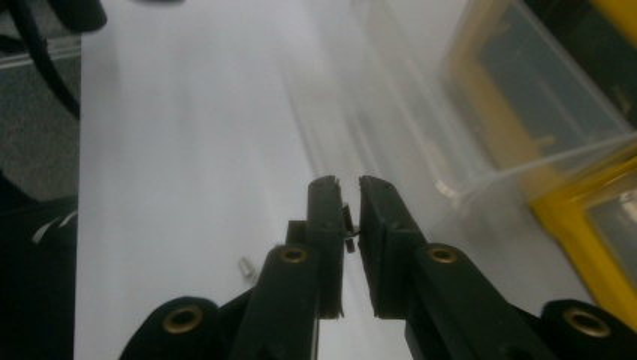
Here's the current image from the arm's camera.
| the surface at [188, 65] depth estimate | 0.267 m. |
| the surface at [613, 203] observed depth | 0.180 m. |
| the surface at [519, 104] distance from lens | 0.179 m. |
| depth to the surface at [419, 149] | 0.238 m. |
| camera range to the surface at [470, 122] | 0.251 m. |
| the surface at [36, 218] camera distance | 0.334 m. |
